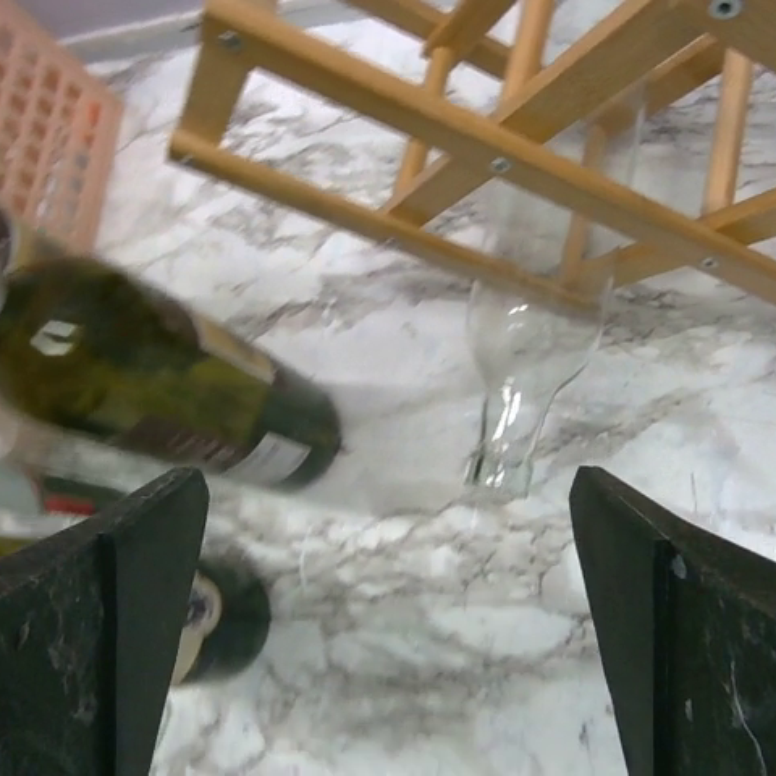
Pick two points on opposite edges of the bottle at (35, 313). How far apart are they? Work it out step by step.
Actual span ≈ 5.6 cm
Edge pixels: (6, 402), (53, 261)
Span in the image = √((53 - 6)² + (402 - 261)²) = 149 px
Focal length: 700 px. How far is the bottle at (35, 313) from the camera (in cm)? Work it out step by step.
Distance = focal length × actual span / span in the image = 700 × 5.6 / 149 = 26.3 cm
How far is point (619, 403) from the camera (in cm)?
38.0
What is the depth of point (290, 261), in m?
0.485
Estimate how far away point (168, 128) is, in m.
0.566
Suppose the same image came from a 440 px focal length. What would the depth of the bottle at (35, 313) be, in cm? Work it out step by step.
Distance = focal length × actual span / span in the image = 440 × 5.6 / 149 = 16.5 cm
